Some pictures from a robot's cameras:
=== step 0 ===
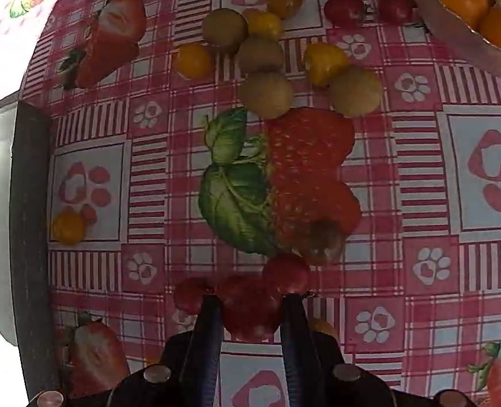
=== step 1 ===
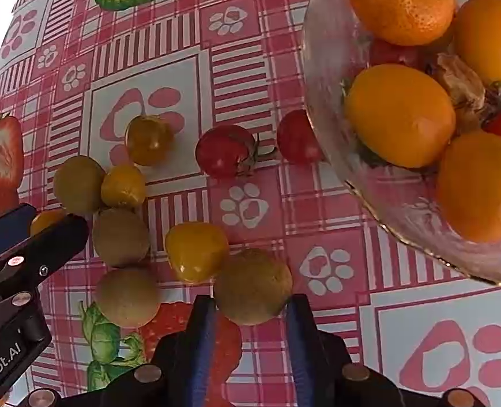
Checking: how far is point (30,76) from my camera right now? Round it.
8 in
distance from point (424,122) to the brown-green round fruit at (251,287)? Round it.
3 in
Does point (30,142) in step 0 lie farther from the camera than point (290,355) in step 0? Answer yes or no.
yes
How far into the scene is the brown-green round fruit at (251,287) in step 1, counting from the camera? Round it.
4 in
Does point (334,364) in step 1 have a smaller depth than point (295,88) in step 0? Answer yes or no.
yes
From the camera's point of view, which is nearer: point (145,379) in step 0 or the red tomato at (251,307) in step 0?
point (145,379) in step 0
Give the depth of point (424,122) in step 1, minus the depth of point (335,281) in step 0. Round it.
-3 in
